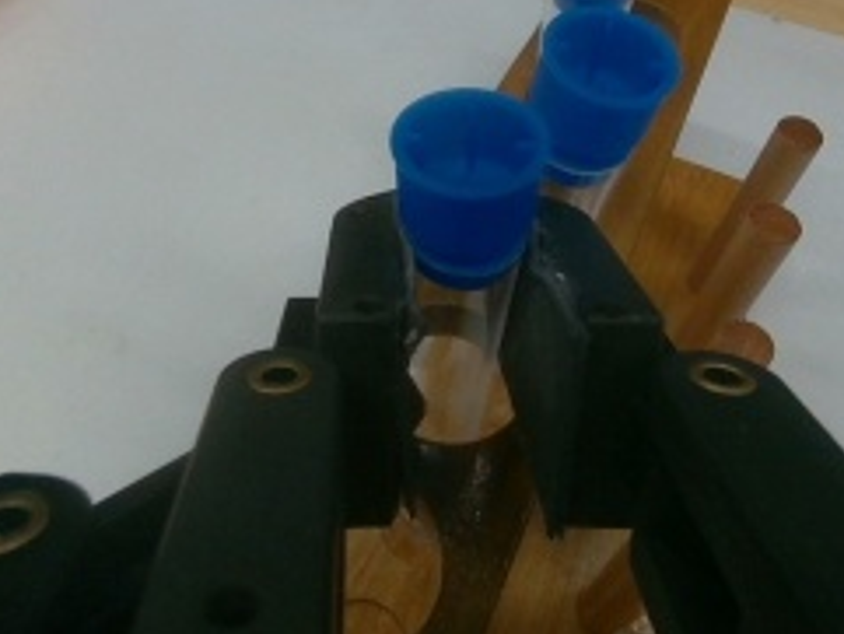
the blue cap at <467, 131> length estimate:
2.1 centimeters
